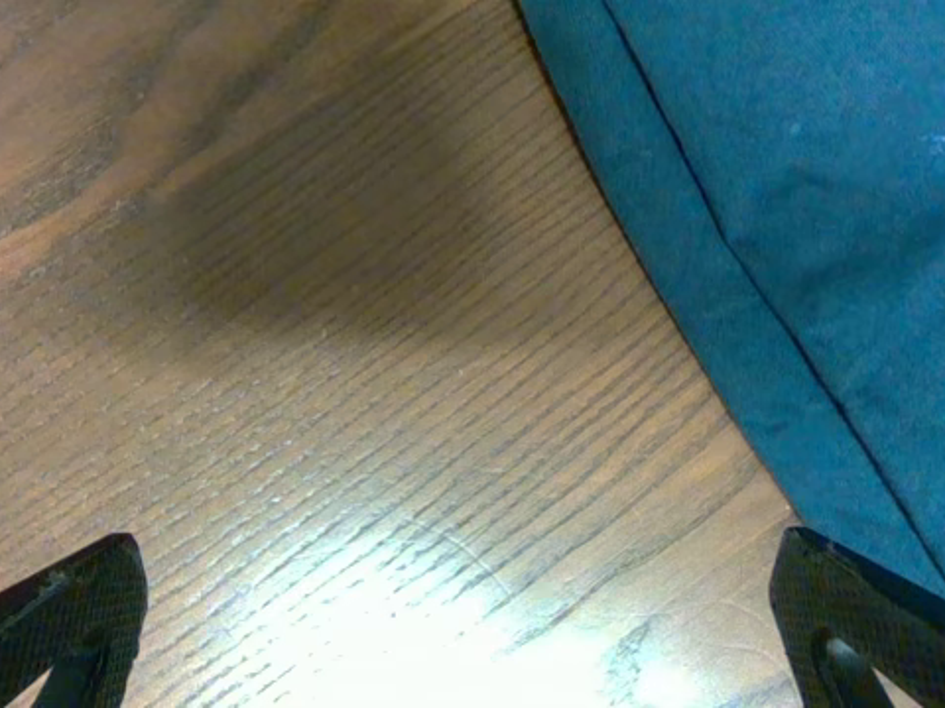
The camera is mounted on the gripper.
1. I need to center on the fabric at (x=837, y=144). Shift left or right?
right
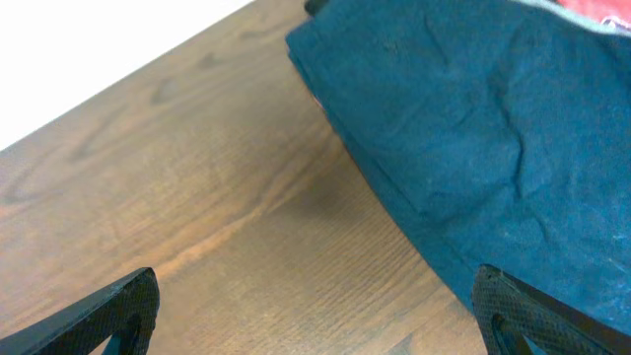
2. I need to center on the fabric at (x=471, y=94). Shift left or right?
right
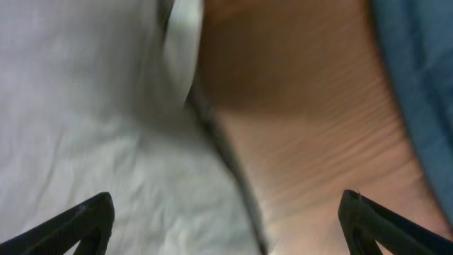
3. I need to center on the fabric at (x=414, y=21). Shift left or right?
right
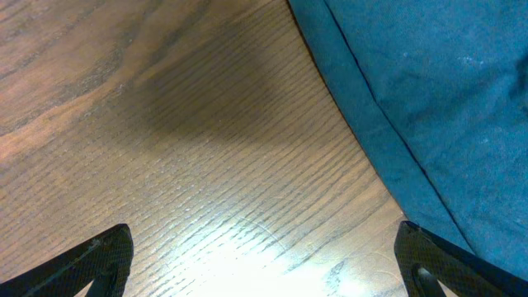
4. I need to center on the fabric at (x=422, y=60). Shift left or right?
right
